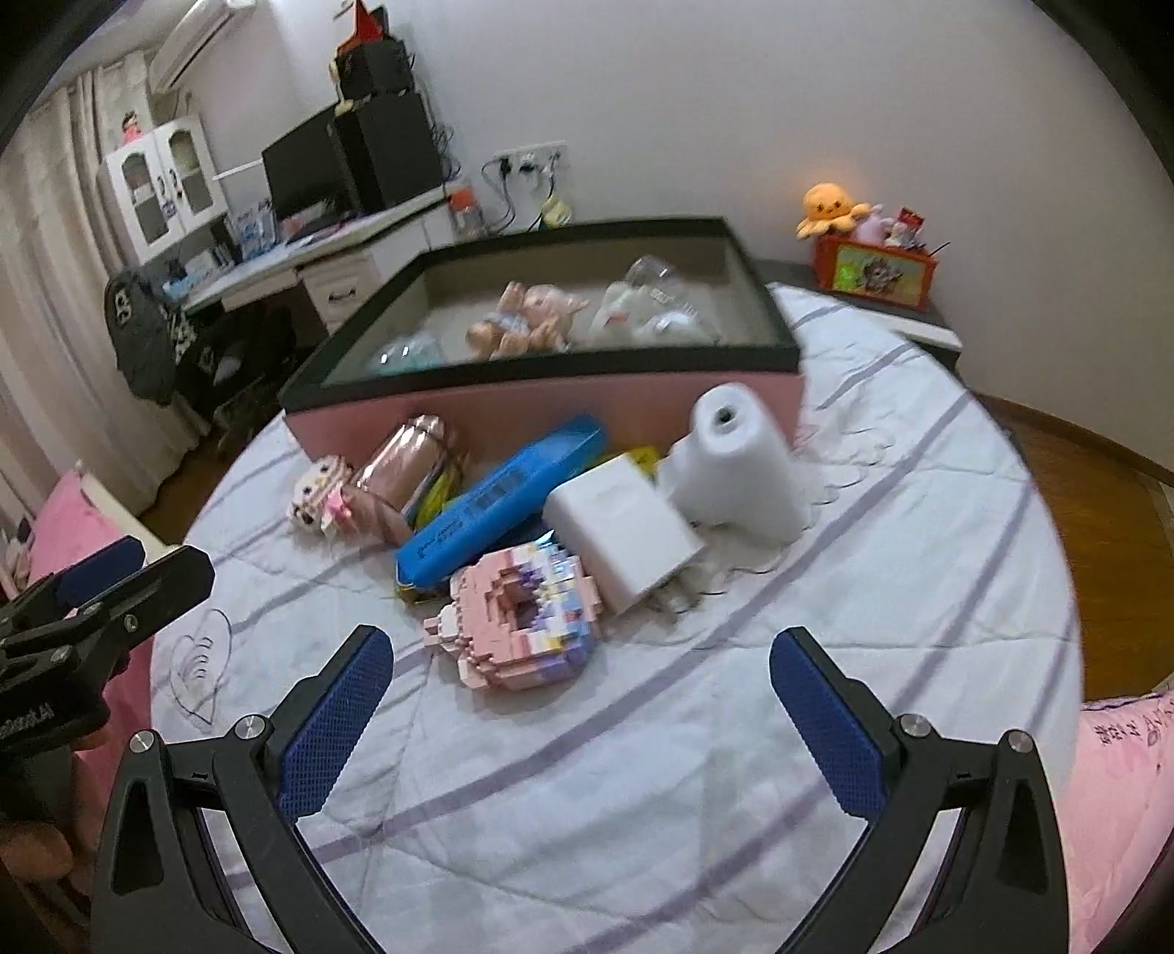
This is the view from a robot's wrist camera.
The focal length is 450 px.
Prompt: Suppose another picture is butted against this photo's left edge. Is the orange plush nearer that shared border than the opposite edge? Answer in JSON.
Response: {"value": "no"}

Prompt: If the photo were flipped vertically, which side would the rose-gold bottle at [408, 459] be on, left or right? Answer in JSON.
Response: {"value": "left"}

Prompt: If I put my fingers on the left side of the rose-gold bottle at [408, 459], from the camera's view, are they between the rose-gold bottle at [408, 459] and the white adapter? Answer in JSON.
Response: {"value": "no"}

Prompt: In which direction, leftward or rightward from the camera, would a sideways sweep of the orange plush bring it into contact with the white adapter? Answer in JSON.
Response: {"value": "leftward"}

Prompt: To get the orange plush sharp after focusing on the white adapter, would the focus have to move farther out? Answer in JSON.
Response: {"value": "yes"}

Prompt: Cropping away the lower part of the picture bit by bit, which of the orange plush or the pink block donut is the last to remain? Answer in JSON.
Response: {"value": "the orange plush"}

